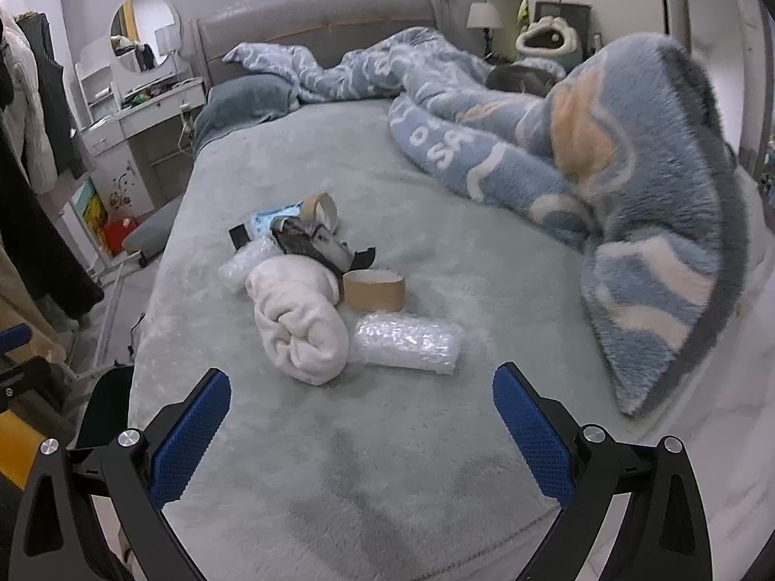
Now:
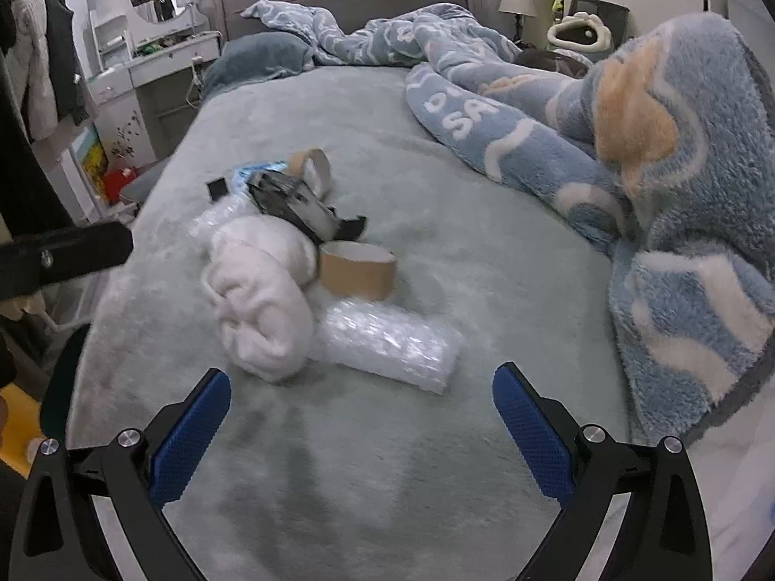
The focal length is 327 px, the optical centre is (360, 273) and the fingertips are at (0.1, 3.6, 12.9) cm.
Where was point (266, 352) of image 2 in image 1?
[318, 358]
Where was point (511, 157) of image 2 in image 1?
[489, 179]
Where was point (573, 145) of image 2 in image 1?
[540, 161]
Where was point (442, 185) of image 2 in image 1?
[434, 212]
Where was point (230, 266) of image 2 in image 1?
[279, 296]
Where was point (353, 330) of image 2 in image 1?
[379, 335]
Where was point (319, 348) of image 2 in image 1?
[355, 353]
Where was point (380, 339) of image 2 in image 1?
[401, 339]
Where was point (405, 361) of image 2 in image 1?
[422, 352]
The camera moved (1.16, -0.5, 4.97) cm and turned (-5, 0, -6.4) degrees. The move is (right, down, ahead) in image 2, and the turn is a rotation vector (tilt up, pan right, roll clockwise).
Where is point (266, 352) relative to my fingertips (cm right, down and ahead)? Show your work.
Same point in image 1: (318, 358)
Lens distortion: small
Corrected for the turn = (318, 358) rotated by (5, 0, 6.4) degrees = (311, 323)
Disparity in x = 311 − 266 = 45 px
Pixels from centre = 311 − 360 = -49 px
Depth = (focal length × move right − pixels from centre × move ahead) / disparity = (327 × 1.16 − (-49) × 4.97) / 45 = (379.32 − (-243.53)) / 45 = 622.85 / 45 = 13.8 cm
Right of the camera ≈ -4.2 cm
Down from the camera ≈ 3.5 cm
From the fingertips = (right, down, depth) − fingertips = (-4.2, 3.5, 13.8) − (0.1, 3.6, 12.9) = (-4.3, -0.1, 0.9) cm
Would closing now pinch that exact spot? maybe
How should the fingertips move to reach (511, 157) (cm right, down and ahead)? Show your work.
Same point in image 1: (489, 179)
Lens distortion: too large to triangulate
Depth by eye ≈ 27.5 cm
Right of the camera ≈ 14.4 cm
Down from the camera ≈ -11.1 cm
From the fingertips = (right, down, depth) − fingertips = (14.4, -11.1, 27.5) − (0.1, 3.6, 12.9) = (14.3, -14.7, 14.6) cm
Would closing now pinch that exact spot? no
